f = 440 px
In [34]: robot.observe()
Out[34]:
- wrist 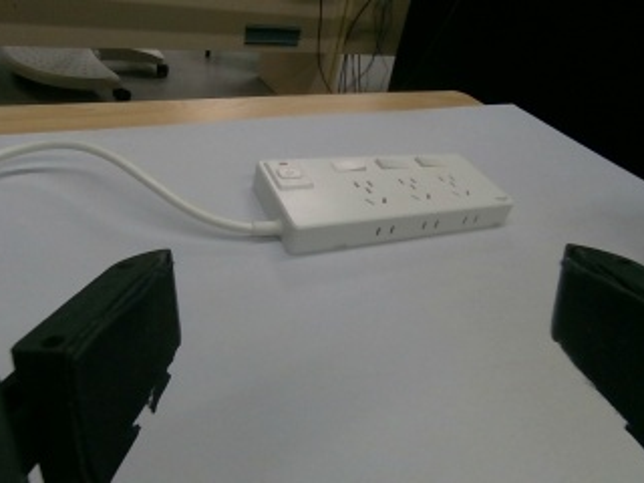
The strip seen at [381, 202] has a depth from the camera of 33.8 centimeters.
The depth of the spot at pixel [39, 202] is 29.6 centimeters.
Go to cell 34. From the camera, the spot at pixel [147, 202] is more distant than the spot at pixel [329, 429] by 10.4 centimeters.
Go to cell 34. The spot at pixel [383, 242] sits 34.1 centimeters from the camera.
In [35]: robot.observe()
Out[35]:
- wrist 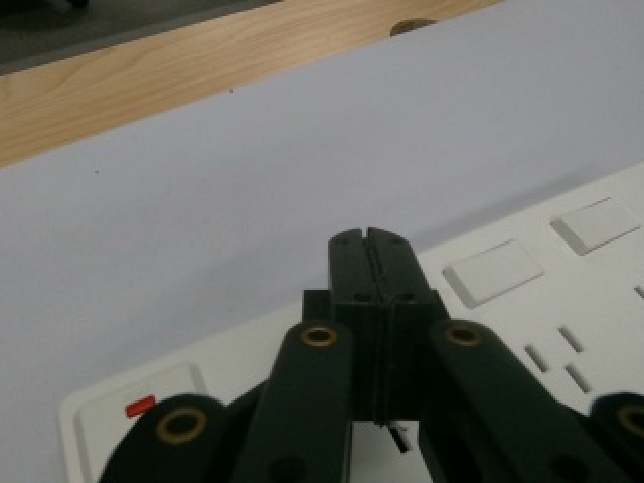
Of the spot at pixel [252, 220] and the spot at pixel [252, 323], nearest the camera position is the spot at pixel [252, 323].
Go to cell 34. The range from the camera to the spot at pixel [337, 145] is 45.0 centimeters.
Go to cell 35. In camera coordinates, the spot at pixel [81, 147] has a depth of 18.2 centimeters.
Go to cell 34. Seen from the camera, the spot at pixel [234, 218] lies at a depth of 32.6 centimeters.
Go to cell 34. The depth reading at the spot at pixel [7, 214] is 28.2 centimeters.
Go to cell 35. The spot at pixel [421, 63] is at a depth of 23.2 centimeters.
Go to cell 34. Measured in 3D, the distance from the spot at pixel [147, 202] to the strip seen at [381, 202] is 17.4 centimeters.
